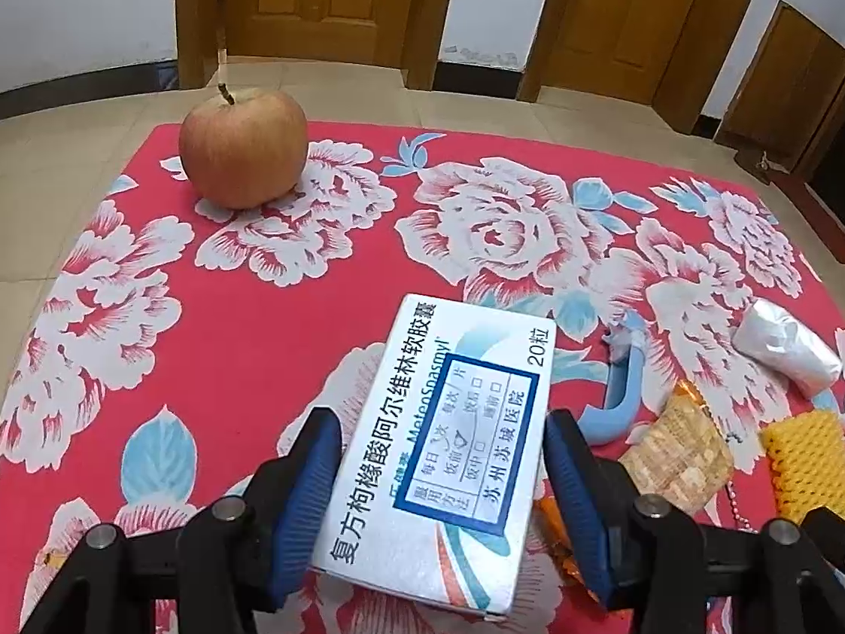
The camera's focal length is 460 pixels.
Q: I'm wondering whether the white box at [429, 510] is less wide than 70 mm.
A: Yes
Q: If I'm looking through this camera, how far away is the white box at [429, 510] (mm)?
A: 100
